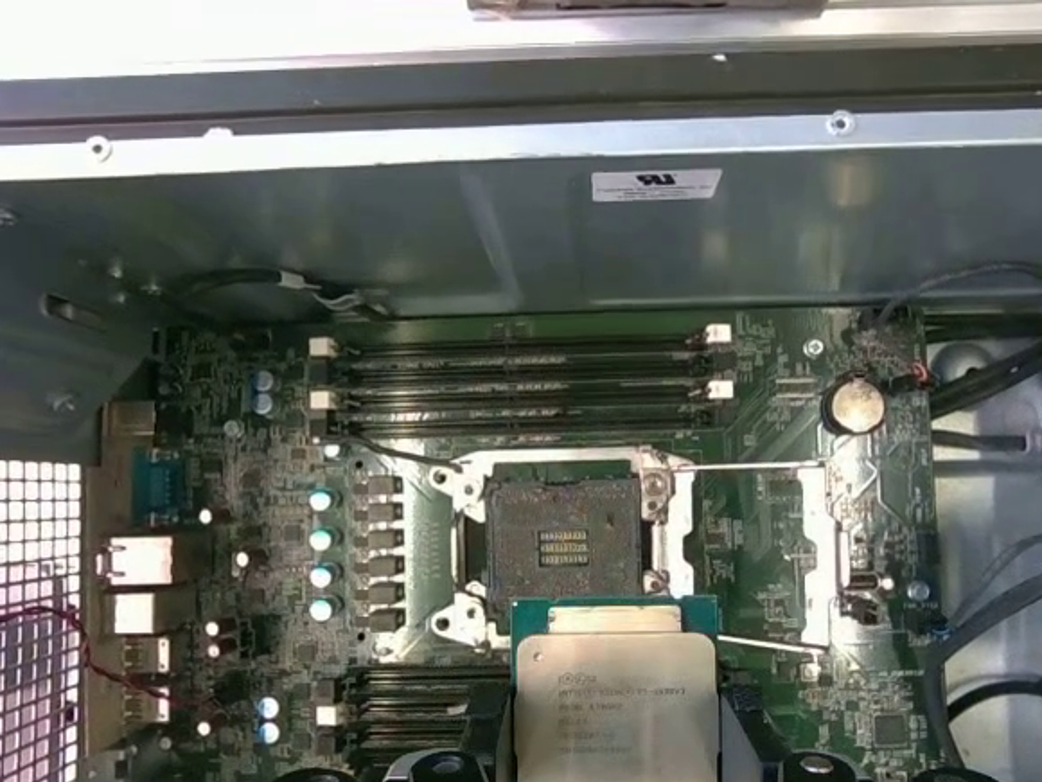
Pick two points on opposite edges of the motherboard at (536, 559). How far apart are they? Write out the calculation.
Real size ≈ 30.0 cm
Edge pixels: (109, 575), (934, 545)
Size in pixels = √((934 - 109)² + (575 - 545)²) = 826 px
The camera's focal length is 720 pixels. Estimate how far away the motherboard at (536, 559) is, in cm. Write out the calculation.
Depth = focal length × real size / size in pixels = 720 × 30.0 / 826 = 26.2 cm
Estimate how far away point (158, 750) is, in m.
0.26
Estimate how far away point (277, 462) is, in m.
0.28
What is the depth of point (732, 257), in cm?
22.8
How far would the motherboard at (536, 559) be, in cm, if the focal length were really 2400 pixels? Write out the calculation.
Depth = focal length × real size / size in pixels = 2400 × 30.0 / 826 = 87.2 cm
